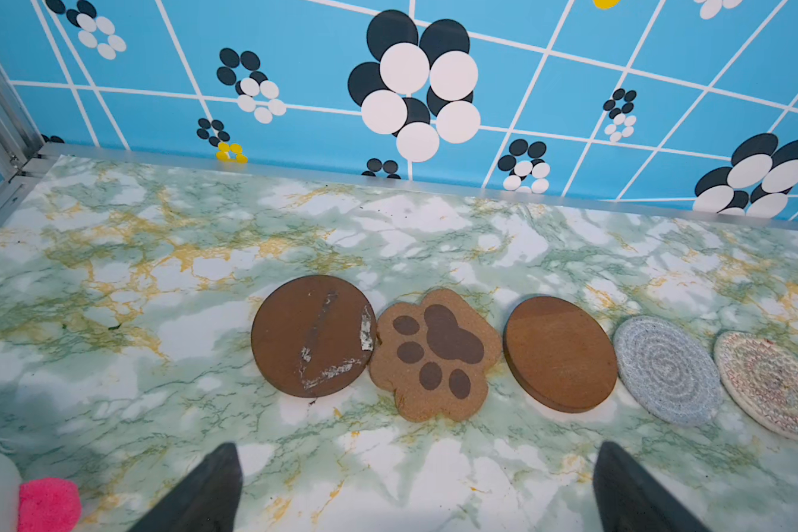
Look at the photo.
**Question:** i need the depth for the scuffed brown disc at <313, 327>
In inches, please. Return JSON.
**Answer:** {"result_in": 14.6}

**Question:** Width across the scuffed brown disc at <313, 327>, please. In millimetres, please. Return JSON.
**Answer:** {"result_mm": 110}

